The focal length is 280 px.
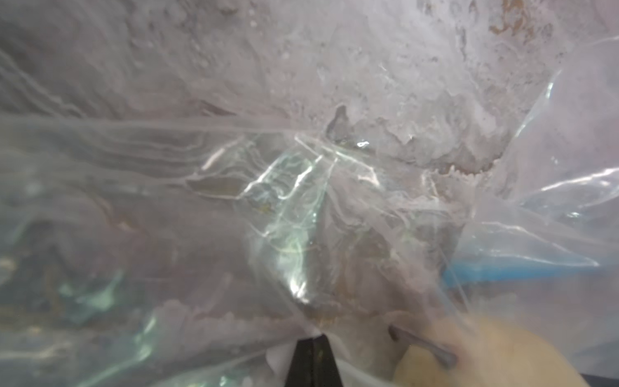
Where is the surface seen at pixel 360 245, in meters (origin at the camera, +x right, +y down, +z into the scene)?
(0.019, 0.018, 0.100)

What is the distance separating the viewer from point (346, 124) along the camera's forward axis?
87mm

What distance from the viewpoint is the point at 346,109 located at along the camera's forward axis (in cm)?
8.6

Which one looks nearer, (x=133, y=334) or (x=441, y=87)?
(x=133, y=334)

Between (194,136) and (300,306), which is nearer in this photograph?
(194,136)

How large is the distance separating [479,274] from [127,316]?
0.142 m

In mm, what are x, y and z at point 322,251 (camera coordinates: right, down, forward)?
(4, 18, 94)

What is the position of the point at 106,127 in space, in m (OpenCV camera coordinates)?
(-0.046, -0.014, 0.063)

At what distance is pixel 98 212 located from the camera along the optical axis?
0.066m

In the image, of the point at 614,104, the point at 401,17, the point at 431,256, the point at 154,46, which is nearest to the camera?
the point at 154,46

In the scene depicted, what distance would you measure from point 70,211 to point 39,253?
0.011 meters

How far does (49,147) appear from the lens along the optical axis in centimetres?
6.0

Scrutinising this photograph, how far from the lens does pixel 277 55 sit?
0.245ft

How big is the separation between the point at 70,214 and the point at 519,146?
16.5cm

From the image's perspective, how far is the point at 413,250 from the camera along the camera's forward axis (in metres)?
0.111

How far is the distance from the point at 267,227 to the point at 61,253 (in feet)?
0.159

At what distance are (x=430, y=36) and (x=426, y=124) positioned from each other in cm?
2.7

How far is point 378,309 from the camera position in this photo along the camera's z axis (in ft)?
0.361

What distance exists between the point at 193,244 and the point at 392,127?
7.1 centimetres

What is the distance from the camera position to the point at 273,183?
0.082 metres

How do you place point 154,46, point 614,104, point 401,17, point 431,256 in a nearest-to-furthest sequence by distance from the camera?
point 154,46
point 401,17
point 431,256
point 614,104

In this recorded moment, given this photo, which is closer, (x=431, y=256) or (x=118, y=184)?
(x=118, y=184)

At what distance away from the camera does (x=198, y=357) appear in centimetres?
8.4
